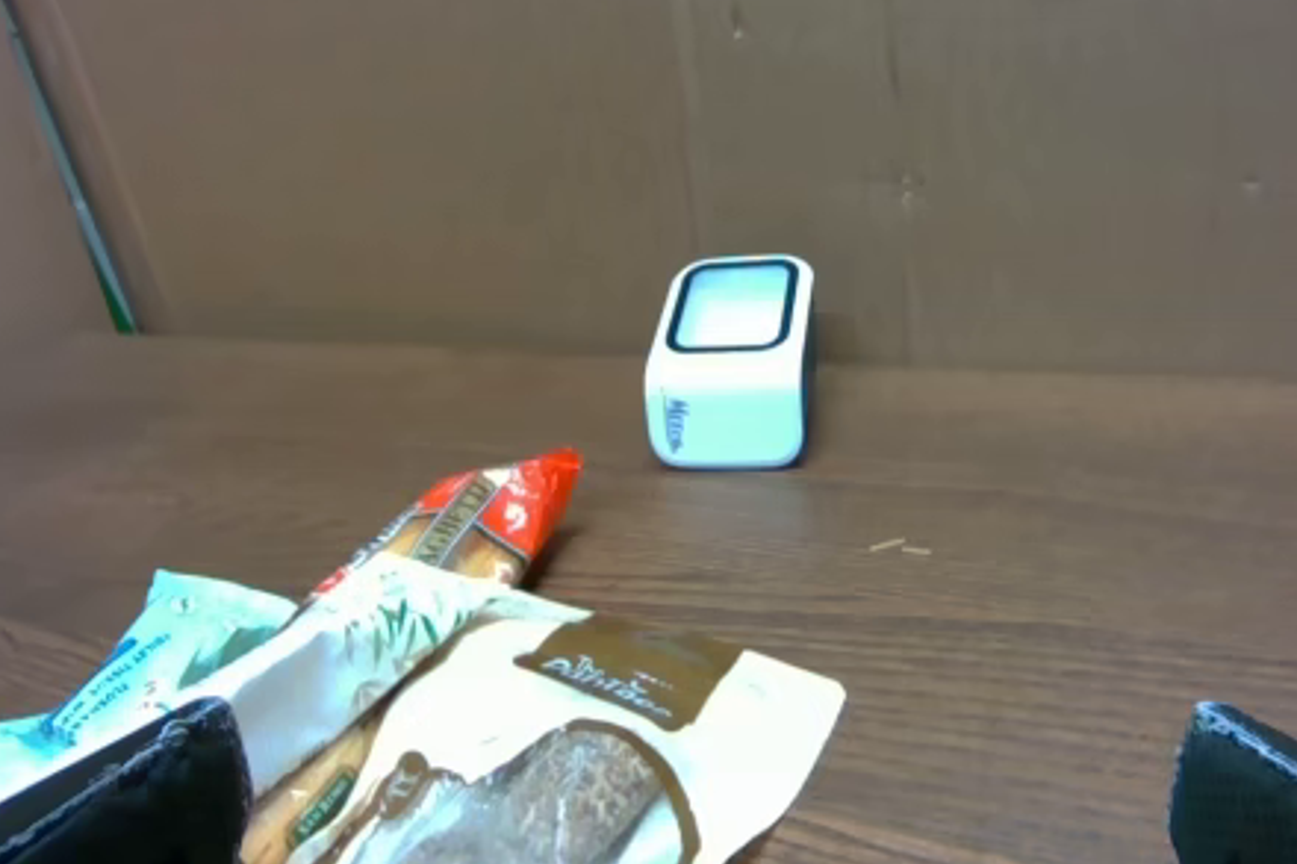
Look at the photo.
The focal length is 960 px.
A grasp on the scanner at column 735, row 364 requires a jaw opening of about nine centimetres.
Between the pouch at column 543, row 777 and the scanner at column 735, row 364, the object deeper in the scene is the scanner.
